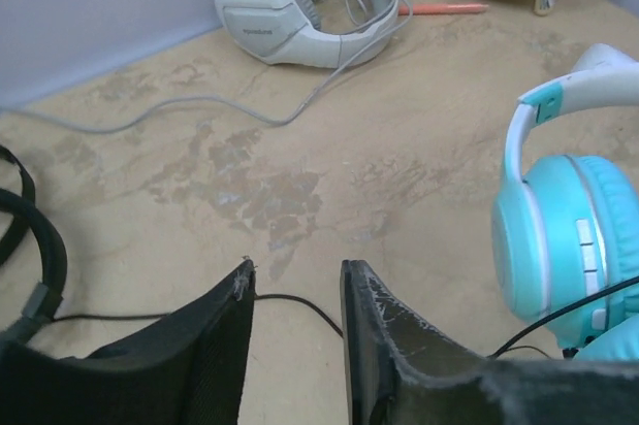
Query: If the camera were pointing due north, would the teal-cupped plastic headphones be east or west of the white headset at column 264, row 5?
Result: East
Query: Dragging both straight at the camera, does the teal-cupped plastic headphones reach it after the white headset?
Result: No
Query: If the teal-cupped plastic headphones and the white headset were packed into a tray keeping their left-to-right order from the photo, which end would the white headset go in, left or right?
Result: Left
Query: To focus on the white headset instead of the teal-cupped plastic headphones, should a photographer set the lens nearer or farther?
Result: Farther
